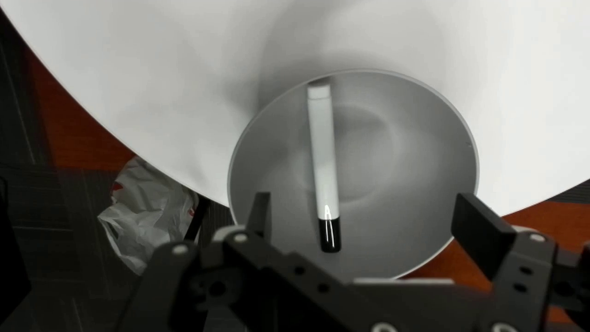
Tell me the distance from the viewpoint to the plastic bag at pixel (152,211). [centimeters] I'd estimate 92.0 cm.
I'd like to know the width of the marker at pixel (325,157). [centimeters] About 1.8 cm across.
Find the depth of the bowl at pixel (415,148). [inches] 10.8 in.
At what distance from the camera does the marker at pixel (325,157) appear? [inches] Close to 10.0 in.
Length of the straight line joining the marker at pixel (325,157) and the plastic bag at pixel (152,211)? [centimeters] My estimate is 79.5 cm.
